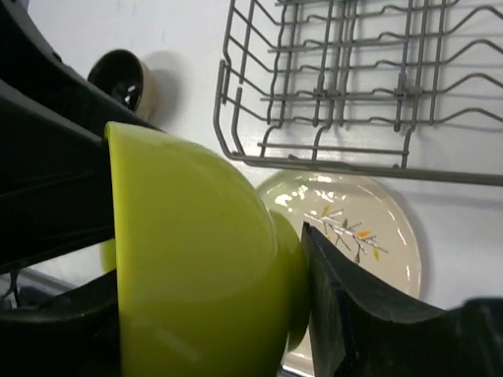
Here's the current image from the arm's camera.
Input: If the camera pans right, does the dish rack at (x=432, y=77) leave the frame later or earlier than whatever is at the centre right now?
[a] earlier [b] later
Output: b
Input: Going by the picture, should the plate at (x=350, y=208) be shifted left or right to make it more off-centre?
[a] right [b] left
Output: a
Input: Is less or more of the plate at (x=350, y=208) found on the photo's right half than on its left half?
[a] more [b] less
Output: a
